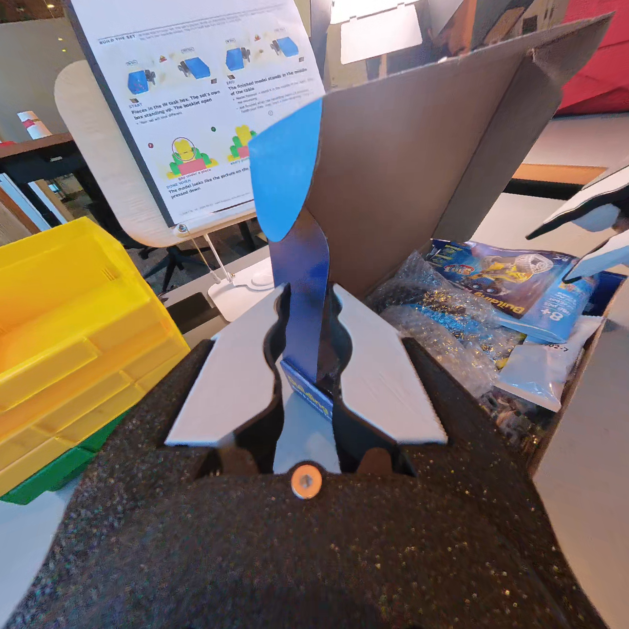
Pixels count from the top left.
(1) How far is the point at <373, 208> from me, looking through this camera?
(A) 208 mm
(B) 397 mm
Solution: (A) 208 mm
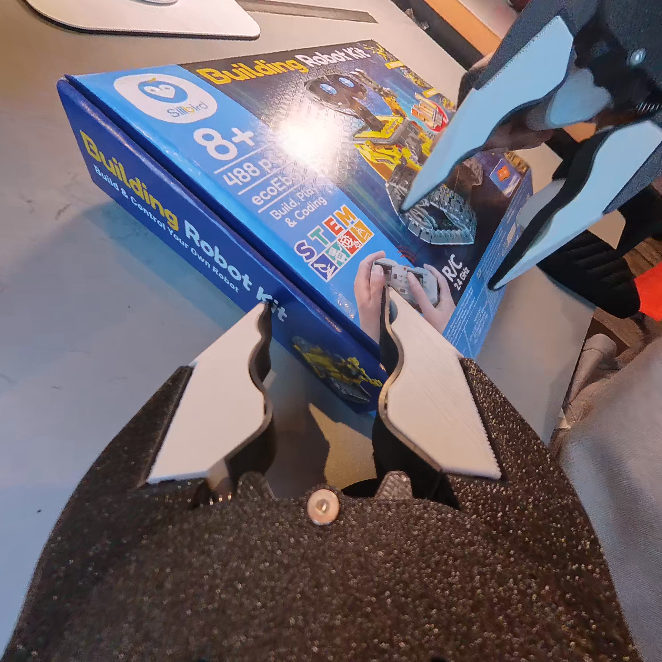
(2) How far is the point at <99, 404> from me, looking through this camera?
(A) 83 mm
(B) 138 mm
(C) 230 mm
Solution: (B) 138 mm
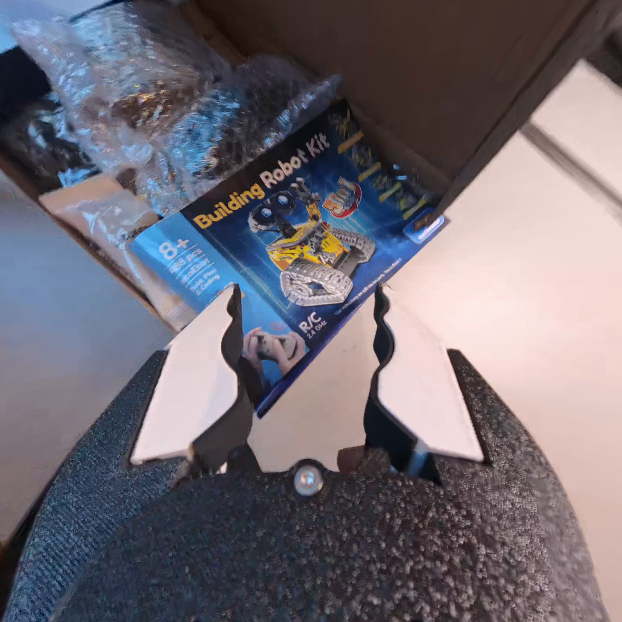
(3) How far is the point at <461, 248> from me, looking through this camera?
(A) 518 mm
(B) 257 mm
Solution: (B) 257 mm
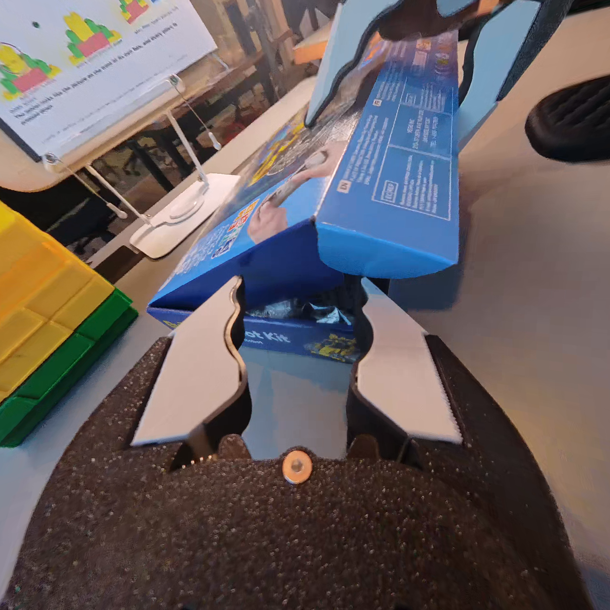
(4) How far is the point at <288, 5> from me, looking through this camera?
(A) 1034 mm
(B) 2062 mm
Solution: (B) 2062 mm
